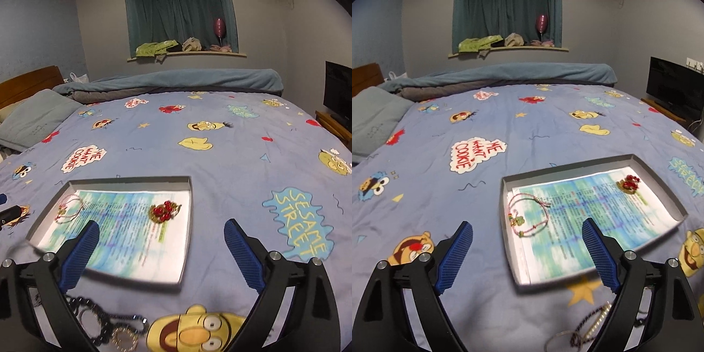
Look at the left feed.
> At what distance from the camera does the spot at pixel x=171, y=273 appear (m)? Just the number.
0.194
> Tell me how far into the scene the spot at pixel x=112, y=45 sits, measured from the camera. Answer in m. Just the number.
1.669
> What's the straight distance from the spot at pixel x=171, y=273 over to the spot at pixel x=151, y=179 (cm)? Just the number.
17.6
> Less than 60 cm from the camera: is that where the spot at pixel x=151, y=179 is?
Yes.
